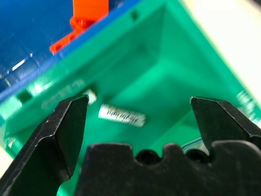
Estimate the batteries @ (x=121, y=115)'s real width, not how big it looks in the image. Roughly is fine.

15 mm

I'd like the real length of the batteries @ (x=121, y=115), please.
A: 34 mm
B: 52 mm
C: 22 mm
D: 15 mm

B

